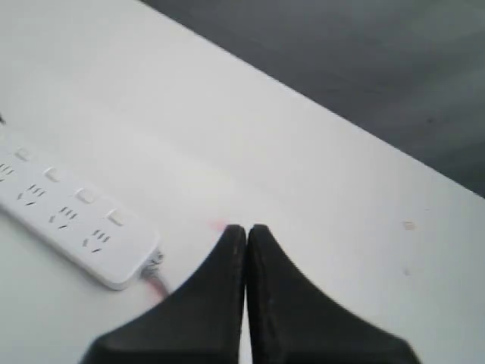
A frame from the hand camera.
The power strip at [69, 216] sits 31.4cm from the gripper's fingertips.
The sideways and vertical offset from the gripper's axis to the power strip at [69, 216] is 17.3cm left and 10.7cm down.
